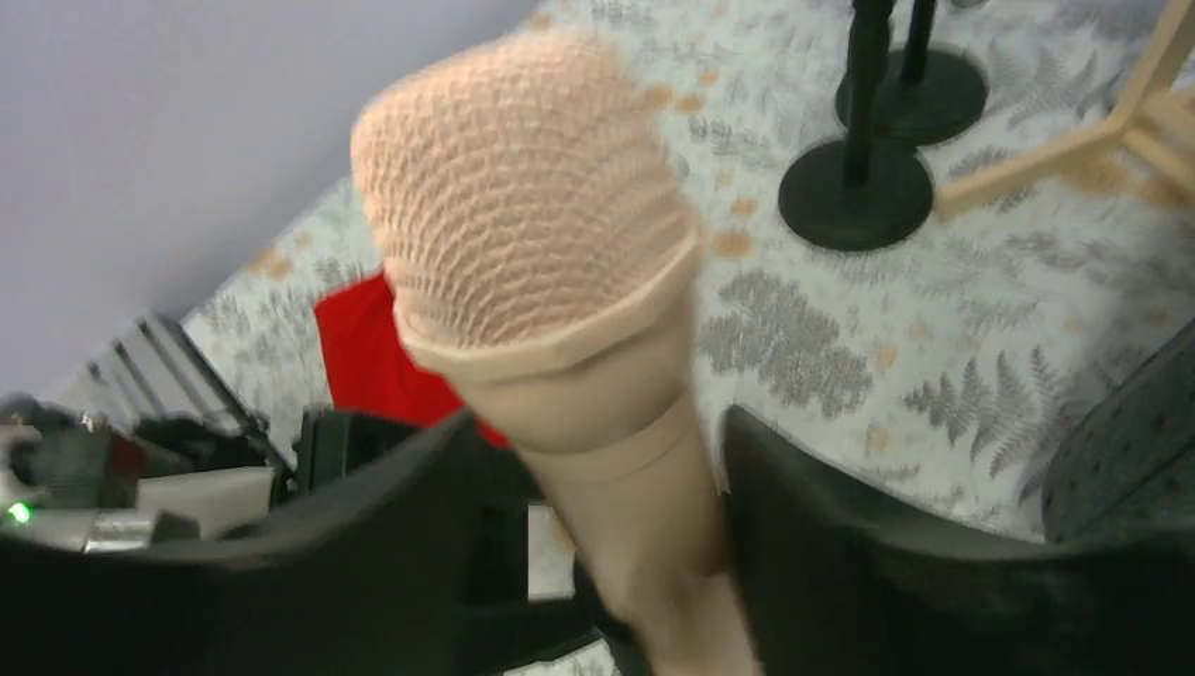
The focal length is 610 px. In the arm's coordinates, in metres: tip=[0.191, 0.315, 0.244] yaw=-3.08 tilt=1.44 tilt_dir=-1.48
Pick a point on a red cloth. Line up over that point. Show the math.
Red cloth: pixel (379, 383)
Going straight down, the gripper lands at: (600, 419)
Error right in the image ≈ -0.237 m
Error up in the image ≈ 0.158 m
Image right, in the arm's axes = (cos(yaw), sin(yaw)) = (cos(-3.08), sin(-3.08)) = (-0.998, -0.062)
Image up, in the arm's axes = (-sin(yaw), cos(yaw)) = (0.062, -0.998)
Move = error right * image right + error up * image up = -0.237 * (-0.998, -0.062) + 0.158 * (0.062, -0.998) = (0.246, -0.143) m
Goal = tip + move = (0.191, 0.315) + (0.246, -0.143) = (0.437, 0.172) m
Length of the move = sqrt(0.246^2 + (-0.143)^2) = 0.285 m
Lined up before the move (within 0.02 m)? 0.285 >= 0.02, so no
